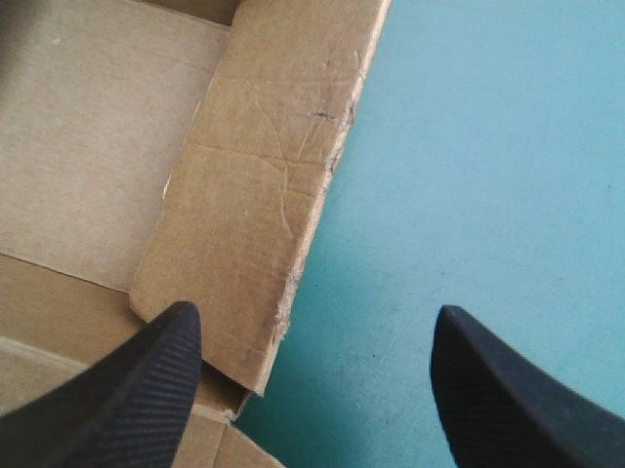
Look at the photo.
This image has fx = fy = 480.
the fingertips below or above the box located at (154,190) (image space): Below.
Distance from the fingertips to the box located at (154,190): 21.1 centimetres.
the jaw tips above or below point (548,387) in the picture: Above.
